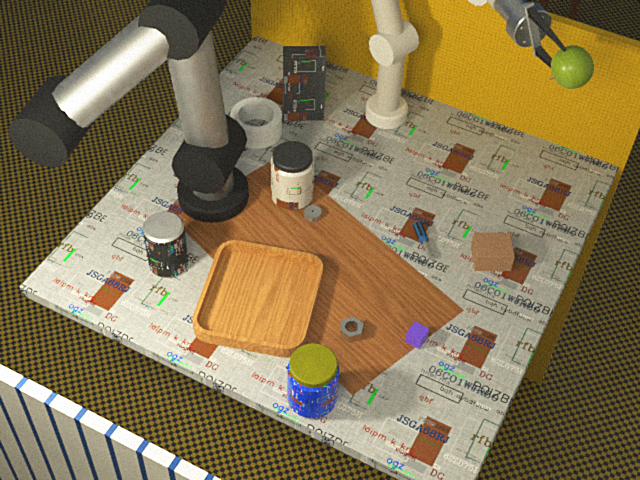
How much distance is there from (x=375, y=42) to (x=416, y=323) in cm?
59.2

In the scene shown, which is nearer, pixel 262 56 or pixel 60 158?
pixel 60 158

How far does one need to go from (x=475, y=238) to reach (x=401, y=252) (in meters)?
0.143

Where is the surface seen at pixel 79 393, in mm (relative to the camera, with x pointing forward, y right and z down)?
(2583, -652, 416)

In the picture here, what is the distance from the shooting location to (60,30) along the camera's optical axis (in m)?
3.598

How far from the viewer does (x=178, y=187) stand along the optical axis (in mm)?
1877

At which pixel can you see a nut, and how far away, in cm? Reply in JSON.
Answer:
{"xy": [351, 324], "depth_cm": 170.5}

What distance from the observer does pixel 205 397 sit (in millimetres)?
2586

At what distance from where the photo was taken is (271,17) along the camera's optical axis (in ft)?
7.175

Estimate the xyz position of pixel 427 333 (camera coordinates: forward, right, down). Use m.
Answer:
(1.685, 0.190, 0.165)

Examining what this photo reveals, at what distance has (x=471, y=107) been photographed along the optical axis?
2083mm

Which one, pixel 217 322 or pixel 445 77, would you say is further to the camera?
pixel 445 77

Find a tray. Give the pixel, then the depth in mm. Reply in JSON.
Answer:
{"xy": [258, 298], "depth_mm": 1745}

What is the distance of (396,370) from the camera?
1.657 metres

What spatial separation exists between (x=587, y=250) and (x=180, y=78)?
107.7 cm

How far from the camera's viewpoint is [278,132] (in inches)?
78.99

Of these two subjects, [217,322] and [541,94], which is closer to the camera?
[217,322]

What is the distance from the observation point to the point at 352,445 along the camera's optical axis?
1560mm

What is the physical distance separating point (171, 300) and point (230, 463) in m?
0.860
